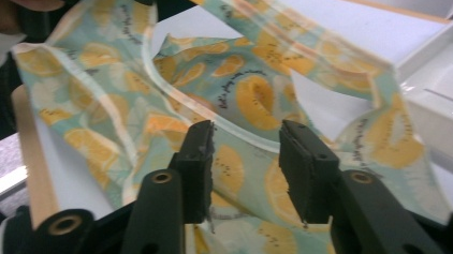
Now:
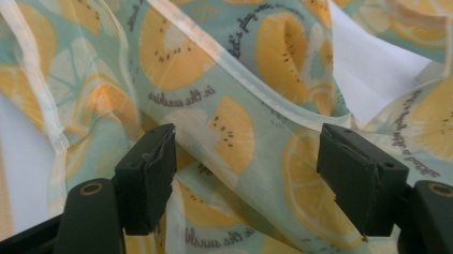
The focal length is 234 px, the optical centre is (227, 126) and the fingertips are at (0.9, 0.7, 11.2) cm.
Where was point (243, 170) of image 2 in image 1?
[238, 190]
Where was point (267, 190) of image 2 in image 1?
[257, 200]
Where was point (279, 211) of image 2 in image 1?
[267, 212]
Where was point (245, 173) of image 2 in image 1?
[240, 191]
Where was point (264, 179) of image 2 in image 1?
[253, 193]
